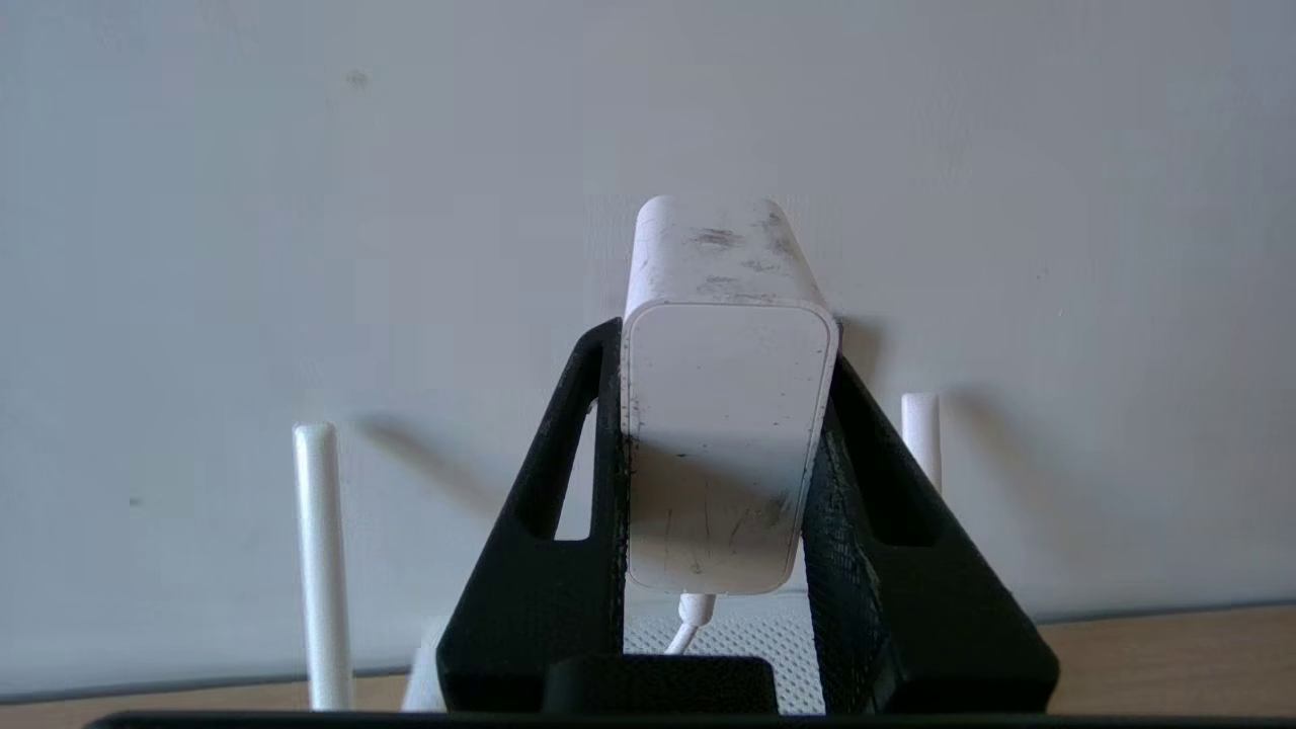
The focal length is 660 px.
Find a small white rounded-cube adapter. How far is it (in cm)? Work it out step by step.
Location: (724, 446)
Endpoints: (622, 394), (827, 399)
Size in the image = sqrt((827 - 622)^2 + (399 - 394)^2) = 205 px
Real size: about 3.0 cm
Distance = focal length * real size / size in the image = 660 * 3.0 / 205 = 9.7 cm
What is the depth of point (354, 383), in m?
0.27
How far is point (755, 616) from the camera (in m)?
0.30
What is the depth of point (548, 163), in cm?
24.5
